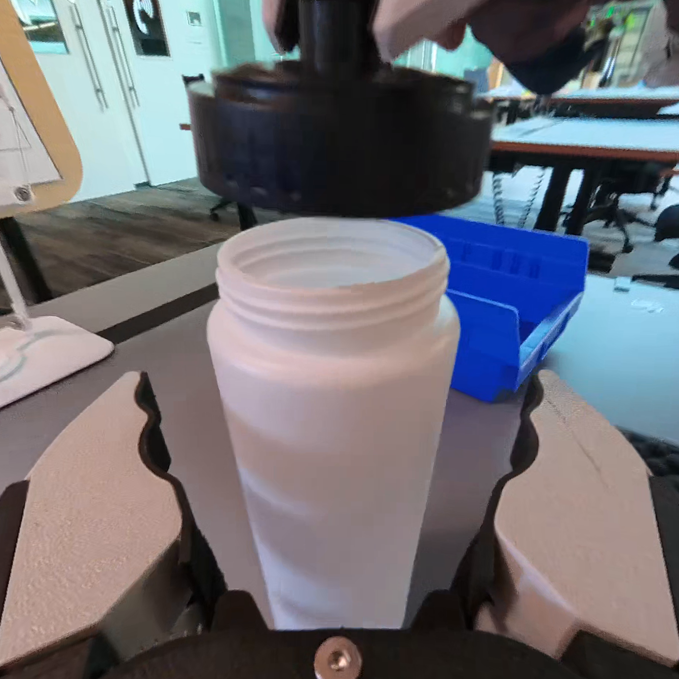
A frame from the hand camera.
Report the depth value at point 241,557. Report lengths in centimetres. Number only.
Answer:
23
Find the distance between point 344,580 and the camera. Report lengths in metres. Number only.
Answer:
0.13
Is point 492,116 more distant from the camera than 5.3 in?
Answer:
no
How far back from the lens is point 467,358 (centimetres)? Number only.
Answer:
35
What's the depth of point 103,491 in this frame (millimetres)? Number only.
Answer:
75
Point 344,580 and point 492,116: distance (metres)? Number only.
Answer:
0.14
